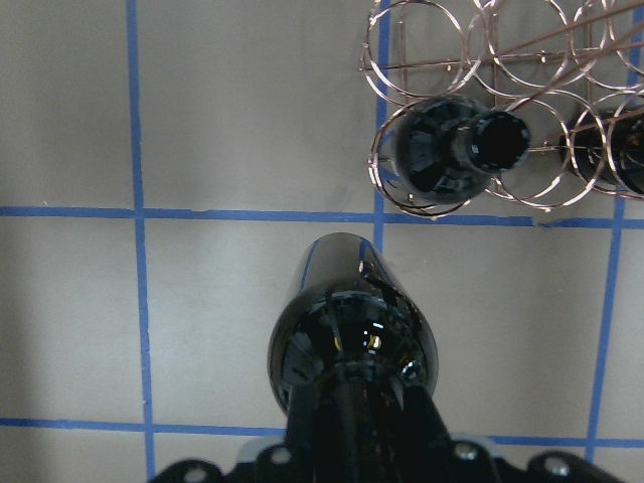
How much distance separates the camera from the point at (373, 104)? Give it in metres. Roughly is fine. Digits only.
0.45
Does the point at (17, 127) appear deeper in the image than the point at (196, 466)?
yes
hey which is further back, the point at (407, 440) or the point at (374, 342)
point at (374, 342)
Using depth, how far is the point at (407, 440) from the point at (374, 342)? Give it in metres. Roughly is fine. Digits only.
0.04
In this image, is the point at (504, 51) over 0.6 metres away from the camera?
no
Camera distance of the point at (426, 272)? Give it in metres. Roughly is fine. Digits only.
0.48
